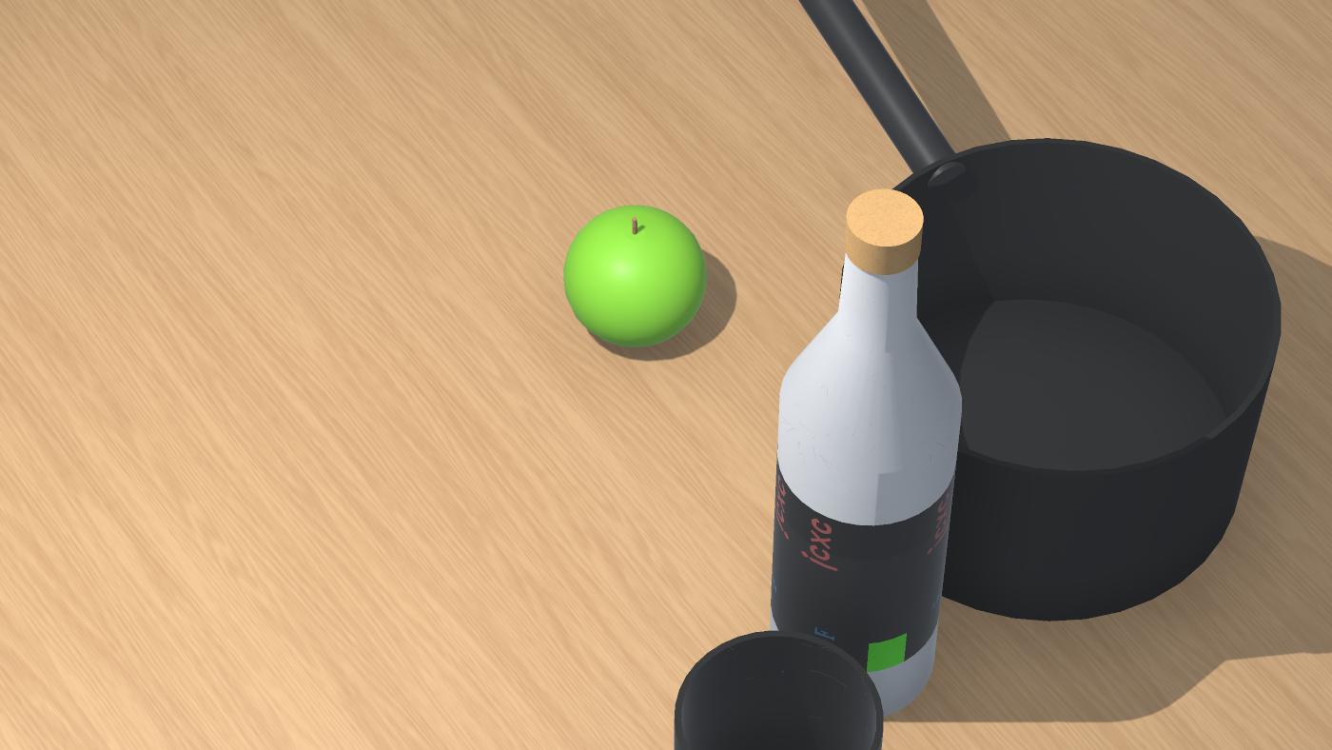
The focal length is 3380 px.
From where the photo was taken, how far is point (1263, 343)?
1.557 m

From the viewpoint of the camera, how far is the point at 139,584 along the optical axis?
1.576 meters

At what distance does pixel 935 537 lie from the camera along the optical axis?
1.442 meters

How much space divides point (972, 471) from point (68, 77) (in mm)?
572

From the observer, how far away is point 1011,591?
1547 millimetres

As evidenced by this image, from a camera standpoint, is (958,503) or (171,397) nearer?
(958,503)

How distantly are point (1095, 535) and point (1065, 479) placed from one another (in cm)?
4.8

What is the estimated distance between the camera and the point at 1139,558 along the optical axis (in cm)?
153.4

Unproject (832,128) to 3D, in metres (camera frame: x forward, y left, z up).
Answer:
(1.757, -0.087, 0.128)

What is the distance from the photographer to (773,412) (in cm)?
164.0

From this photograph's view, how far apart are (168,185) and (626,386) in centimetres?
27.0

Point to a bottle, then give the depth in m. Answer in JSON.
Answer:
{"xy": [869, 463], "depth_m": 1.382}

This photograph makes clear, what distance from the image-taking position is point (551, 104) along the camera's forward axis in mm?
1768

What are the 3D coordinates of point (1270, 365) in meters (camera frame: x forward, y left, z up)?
(1.510, -0.270, 0.004)

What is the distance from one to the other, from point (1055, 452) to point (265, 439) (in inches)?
14.94

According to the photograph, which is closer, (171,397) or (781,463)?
(781,463)

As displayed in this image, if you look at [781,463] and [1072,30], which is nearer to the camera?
[781,463]

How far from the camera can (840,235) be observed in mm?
1711
